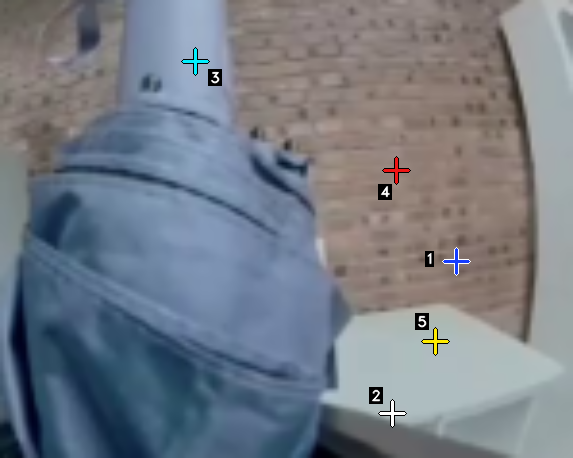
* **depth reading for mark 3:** 9.5 centimeters
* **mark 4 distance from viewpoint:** 126.5 centimeters
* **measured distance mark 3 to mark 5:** 110.6 centimeters
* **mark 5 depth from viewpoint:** 98.9 centimeters
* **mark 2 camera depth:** 65.8 centimeters
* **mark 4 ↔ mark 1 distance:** 45.9 centimeters
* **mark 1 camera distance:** 134.3 centimeters
